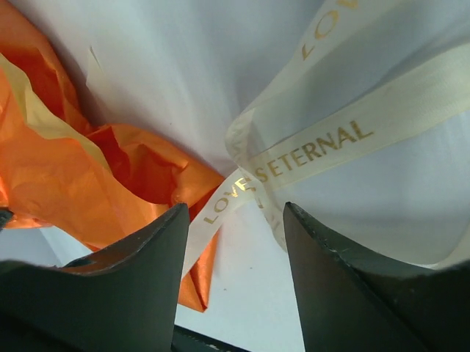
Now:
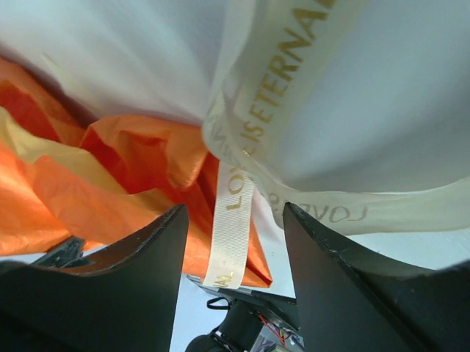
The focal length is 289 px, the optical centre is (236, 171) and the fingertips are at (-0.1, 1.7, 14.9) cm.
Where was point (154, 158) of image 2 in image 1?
[161, 177]
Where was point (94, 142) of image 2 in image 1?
[106, 141]
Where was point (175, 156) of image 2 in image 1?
[184, 183]
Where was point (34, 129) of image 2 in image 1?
[49, 104]
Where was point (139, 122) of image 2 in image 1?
[159, 144]
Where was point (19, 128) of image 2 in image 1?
[37, 98]
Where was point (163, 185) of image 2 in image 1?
[161, 202]
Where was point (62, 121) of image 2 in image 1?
[74, 107]
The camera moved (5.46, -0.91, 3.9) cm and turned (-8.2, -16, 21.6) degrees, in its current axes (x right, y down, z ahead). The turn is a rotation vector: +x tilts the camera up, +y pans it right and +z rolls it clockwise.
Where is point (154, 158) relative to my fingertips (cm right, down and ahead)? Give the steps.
Same point in image 1: (161, 177)
Lens distortion: small
With the camera's turn undone = (161, 177) rotated by (8.2, 16, -21.6) degrees = (241, 148)
Disparity in x = 241 - 154 = 87 px
Pixels from centre = 241 - 236 = 5 px
Depth = (focal length * move right - pixels from centre * move ahead) / disparity = (289 * 5.46 - 5 * 3.9) / 87 = (1577.94 - 19.5) / 87 = 1558.44 / 87 = 17.9 cm
Right of the camera = (x - centre x) * depth / focal length = (154 - 236) * 17.9 / 289 = -5.1 cm
Down from the camera = (y - centre y) * depth / focal length = (158 - 171) * 17.9 / 289 = -0.8 cm
Offset = (right, down, depth) - fingertips = (-5.1, -0.8, 17.9) - (-0.1, 1.7, 14.9) = (-5.0, -2.5, 3.0) cm
Would closing now pinch that exact spot? no
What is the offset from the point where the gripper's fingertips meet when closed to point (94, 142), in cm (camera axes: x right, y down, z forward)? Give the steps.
Same point in image 1: (106, 141)
Lens distortion: small
With the camera's turn undone = (106, 141) rotated by (8.2, 16, -21.6) degrees = (182, 136)
Disparity in x = 182 - 94 = 88 px
Pixels from centre = 182 - 236 = -54 px
Depth = (focal length * move right - pixels from centre * move ahead) / disparity = (289 * 5.46 - (-54) * 3.9) / 88 = (1577.94 - (-210.6)) / 88 = 1788.54 / 88 = 20.3 cm
Right of the camera = (x - centre x) * depth / focal length = (94 - 236) * 20.3 / 289 = -10.0 cm
Down from the camera = (y - centre y) * depth / focal length = (142 - 171) * 20.3 / 289 = -2.0 cm
Offset = (right, down, depth) - fingertips = (-10.0, -2.0, 20.3) - (-0.1, 1.7, 14.9) = (-9.9, -3.7, 5.4) cm
Would closing now pinch that exact spot? no
